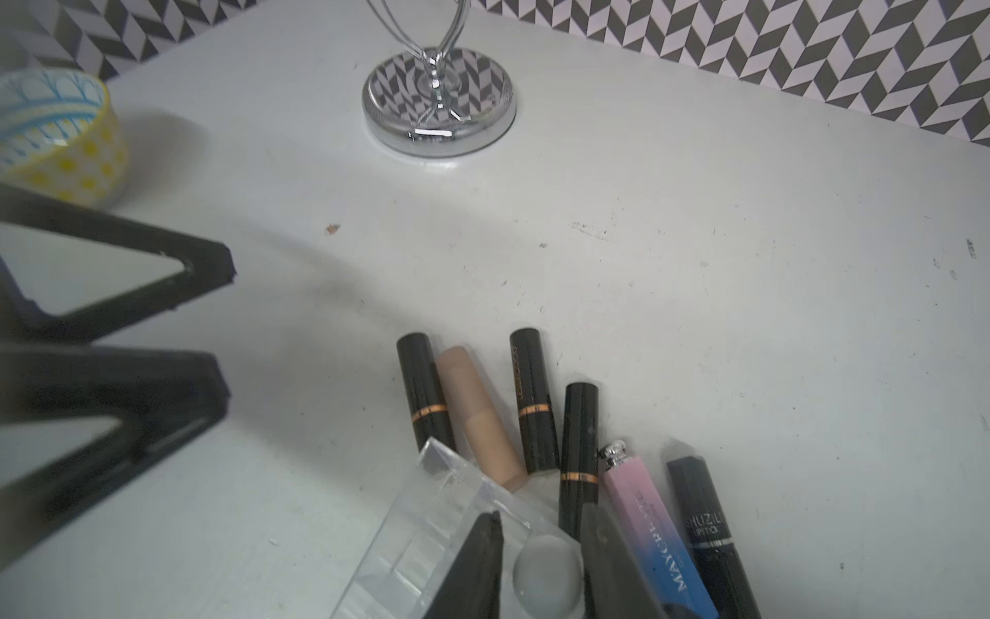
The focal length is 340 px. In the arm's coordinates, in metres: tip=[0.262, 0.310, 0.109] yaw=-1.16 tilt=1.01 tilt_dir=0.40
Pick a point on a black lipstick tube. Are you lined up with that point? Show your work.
Black lipstick tube: at (716, 557)
Going straight down, the gripper lands at: (525, 521)
Gap right in the image ~ 0.094 m
Gap up in the image ~ -0.008 m
Image right, in the arm's axes = (cos(yaw), sin(yaw)) = (cos(-1.16), sin(-1.16)) = (0.399, -0.917)
Image up, in the arm's axes = (-sin(yaw), cos(yaw)) = (0.917, 0.399)
Move = gap right * image right + gap up * image up = 0.094 * (0.399, -0.917) + (-0.008) * (0.917, 0.399) = (0.030, -0.089) m
New position = tip + move = (0.262, 0.310) + (0.030, -0.089) = (0.292, 0.221) m
Distance to move = sqrt(0.030**2 + (-0.089)**2) = 0.094 m
Lined up (within 0.02 m)? 0.094 >= 0.02, so no
